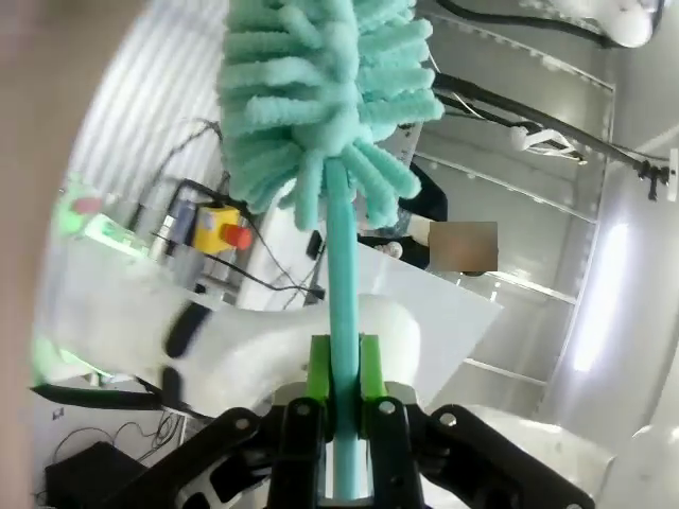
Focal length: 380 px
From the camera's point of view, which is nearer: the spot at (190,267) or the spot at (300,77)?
the spot at (300,77)
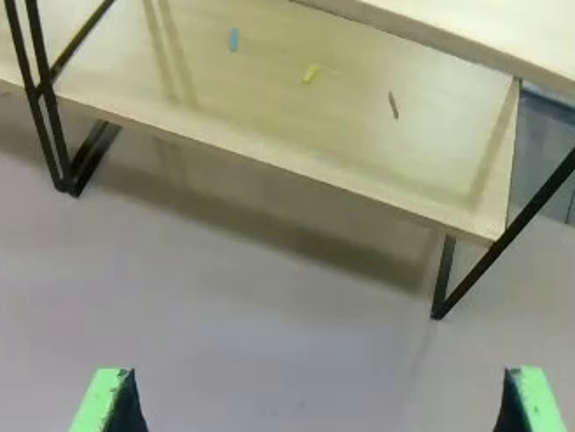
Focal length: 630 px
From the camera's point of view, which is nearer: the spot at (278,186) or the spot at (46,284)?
the spot at (46,284)
